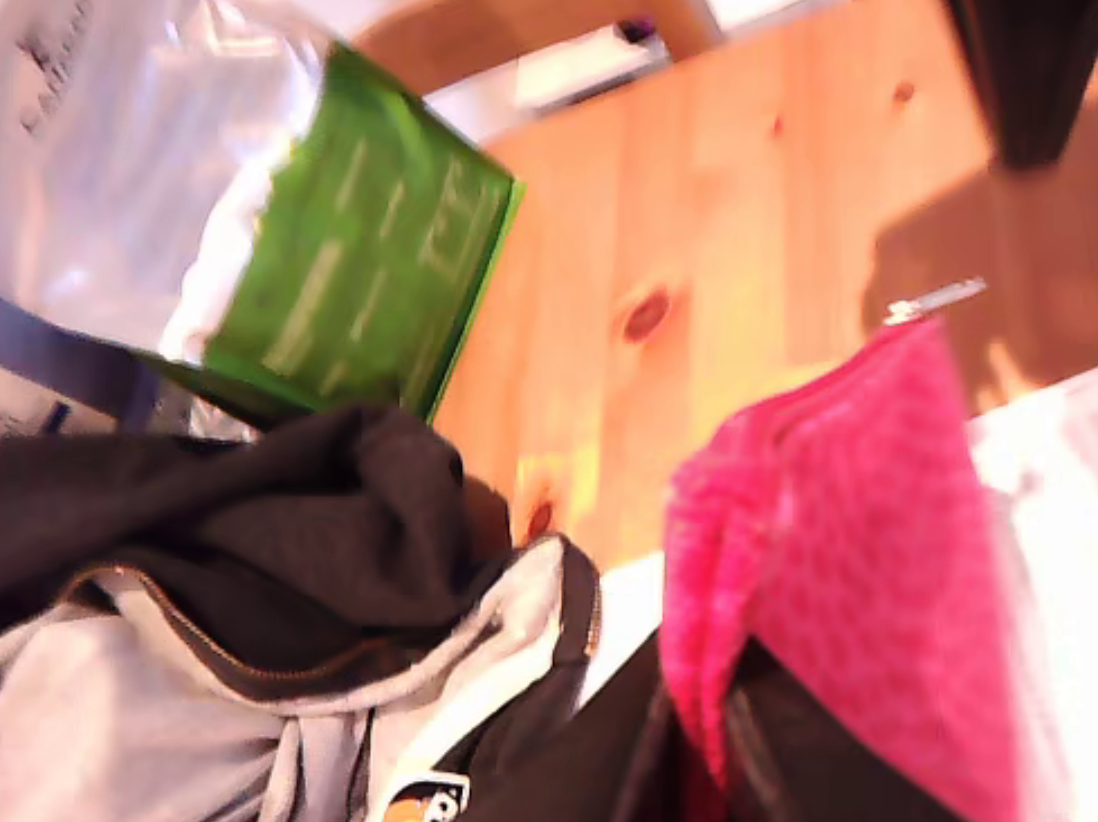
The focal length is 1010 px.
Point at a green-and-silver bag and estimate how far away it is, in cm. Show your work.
Pixel: (360, 281)
Edge pixels: (134, 351), (325, 30)
Apparent span = sqrt((325 - 134)^2 + (351 - 30)^2) = 374 px
Actual span ≈ 16.9 cm
Distance = focal length * actual span / apparent span = 1010 * 16.9 / 374 = 45.6 cm
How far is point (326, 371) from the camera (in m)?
0.472
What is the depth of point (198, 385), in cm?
47.3
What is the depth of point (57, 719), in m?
0.374
